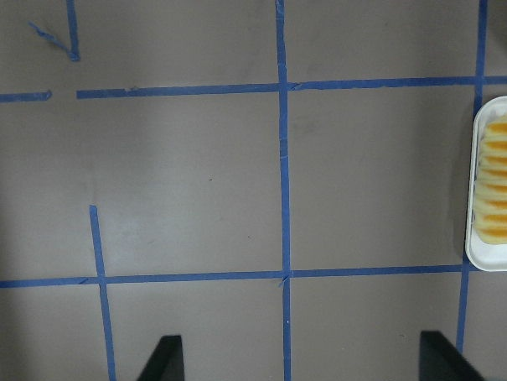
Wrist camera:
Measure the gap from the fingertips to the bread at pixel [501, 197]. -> 39.6 cm
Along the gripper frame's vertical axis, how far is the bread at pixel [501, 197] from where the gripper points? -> up 2.9 cm
